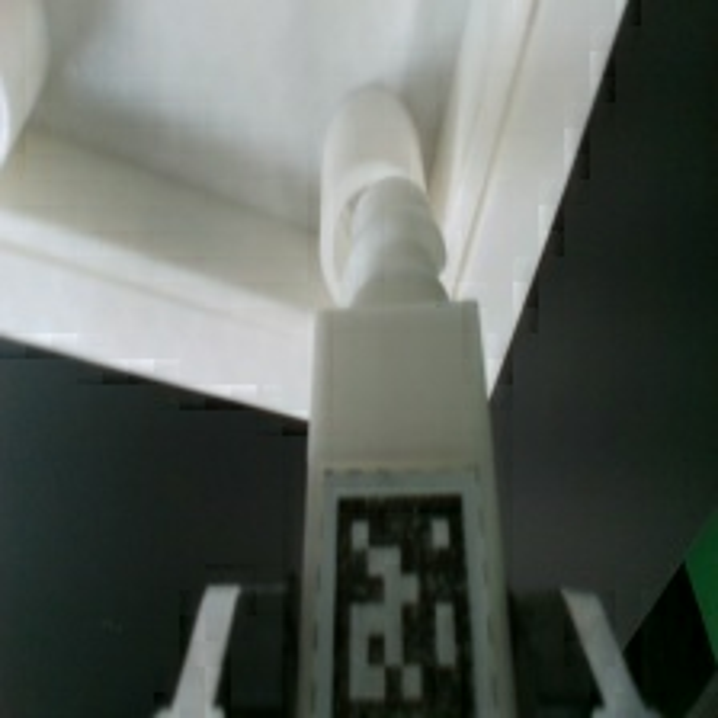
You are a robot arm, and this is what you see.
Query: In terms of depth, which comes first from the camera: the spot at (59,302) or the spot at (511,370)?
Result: spot at (59,302)
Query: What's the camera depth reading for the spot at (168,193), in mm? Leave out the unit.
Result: 163
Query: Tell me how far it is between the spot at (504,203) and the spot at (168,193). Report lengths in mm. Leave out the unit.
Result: 105
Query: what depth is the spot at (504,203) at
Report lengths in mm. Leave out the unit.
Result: 145
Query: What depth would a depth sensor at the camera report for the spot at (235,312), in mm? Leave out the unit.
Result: 156
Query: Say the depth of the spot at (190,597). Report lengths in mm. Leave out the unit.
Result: 262
